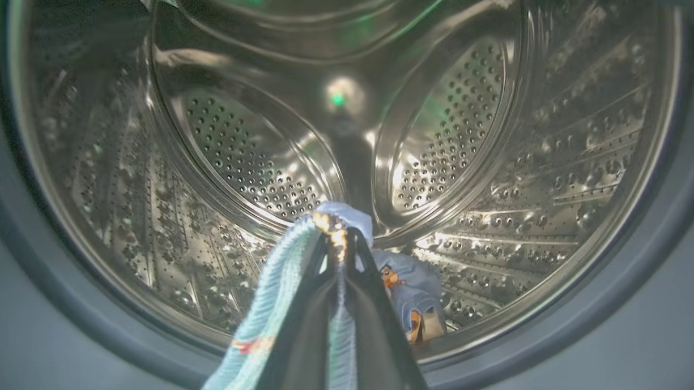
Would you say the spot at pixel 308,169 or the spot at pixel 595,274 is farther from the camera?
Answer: The spot at pixel 308,169
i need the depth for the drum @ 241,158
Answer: 0.425 m
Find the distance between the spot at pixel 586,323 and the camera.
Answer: 0.148 m
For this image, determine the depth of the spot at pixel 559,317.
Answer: 0.163 m
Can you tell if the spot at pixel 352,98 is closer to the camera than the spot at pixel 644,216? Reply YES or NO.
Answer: NO
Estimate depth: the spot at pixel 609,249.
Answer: 0.148 m
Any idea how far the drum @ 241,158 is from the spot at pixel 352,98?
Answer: 0.190 m
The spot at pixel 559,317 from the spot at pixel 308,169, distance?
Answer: 0.348 m
